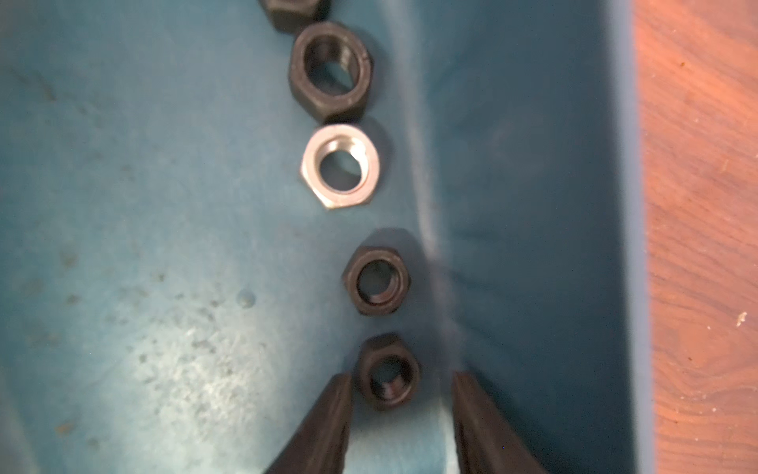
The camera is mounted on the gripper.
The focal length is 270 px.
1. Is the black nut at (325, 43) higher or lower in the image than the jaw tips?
Higher
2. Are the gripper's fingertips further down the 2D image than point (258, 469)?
No
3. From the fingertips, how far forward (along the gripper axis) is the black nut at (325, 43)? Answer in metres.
0.042 metres
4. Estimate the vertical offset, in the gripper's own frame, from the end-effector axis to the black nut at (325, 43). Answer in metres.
Up 0.103 metres
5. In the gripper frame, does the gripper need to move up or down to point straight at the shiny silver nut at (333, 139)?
Up
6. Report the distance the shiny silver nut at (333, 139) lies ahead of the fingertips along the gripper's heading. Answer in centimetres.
3.1 centimetres
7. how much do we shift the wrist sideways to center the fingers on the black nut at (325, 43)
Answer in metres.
Left 0.027 metres
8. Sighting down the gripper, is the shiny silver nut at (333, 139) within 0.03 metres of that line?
No
